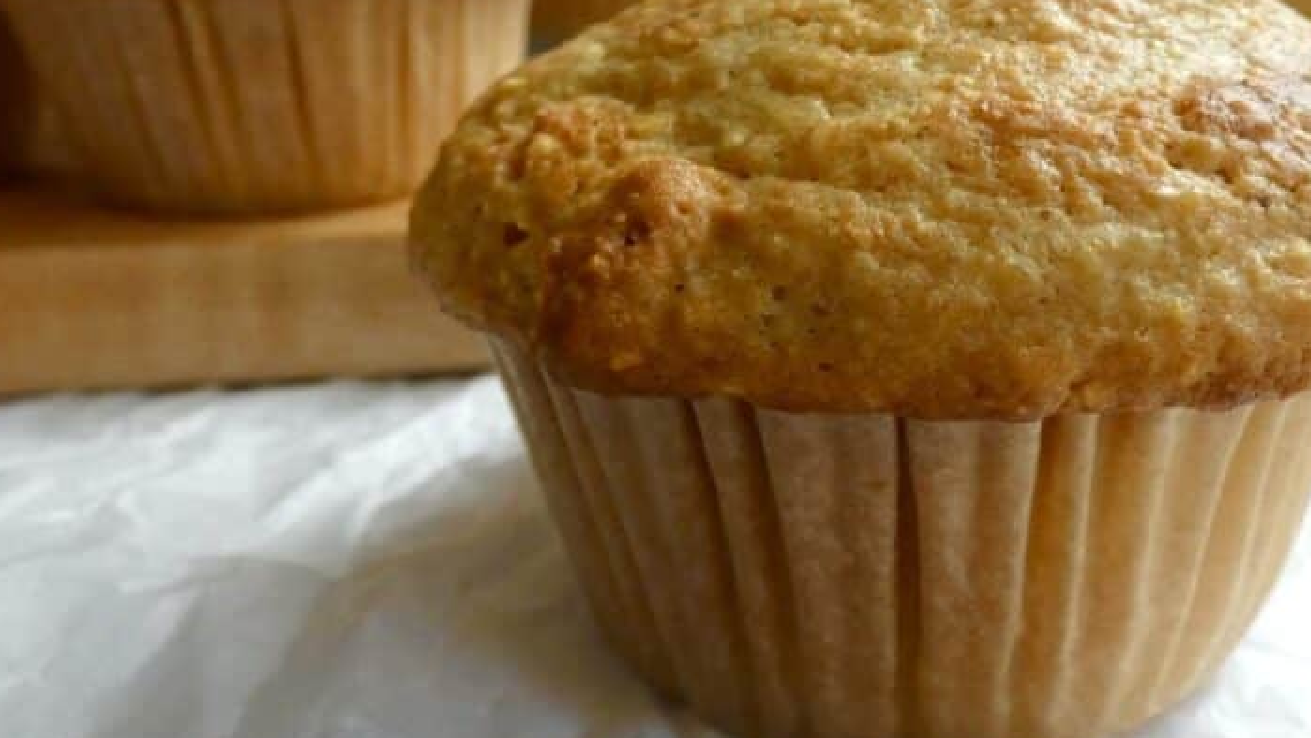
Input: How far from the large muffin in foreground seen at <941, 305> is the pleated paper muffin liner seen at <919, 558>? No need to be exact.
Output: 1 inch.
